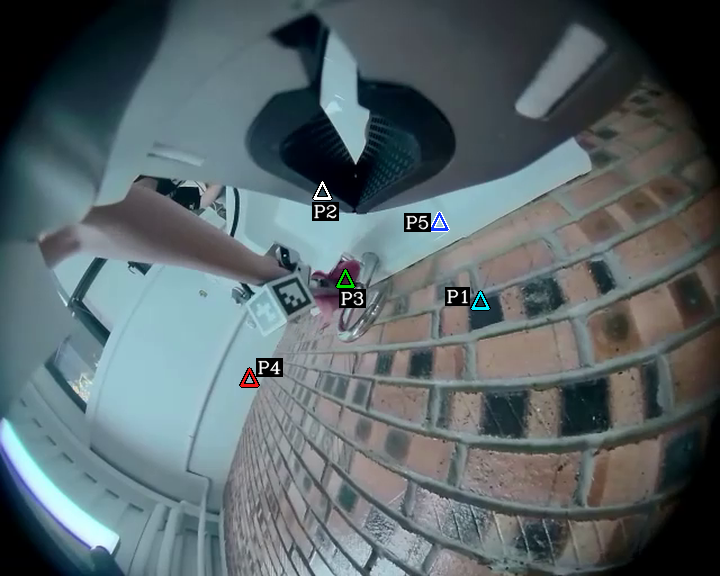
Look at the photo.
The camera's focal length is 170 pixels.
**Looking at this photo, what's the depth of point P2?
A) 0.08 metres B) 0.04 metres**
A) 0.08 metres

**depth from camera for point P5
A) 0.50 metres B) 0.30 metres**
B) 0.30 metres

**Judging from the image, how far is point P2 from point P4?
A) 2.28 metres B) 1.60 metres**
B) 1.60 metres

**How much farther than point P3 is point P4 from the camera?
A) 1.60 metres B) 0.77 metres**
B) 0.77 metres

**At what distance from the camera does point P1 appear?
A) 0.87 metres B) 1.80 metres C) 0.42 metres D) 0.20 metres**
D) 0.20 metres

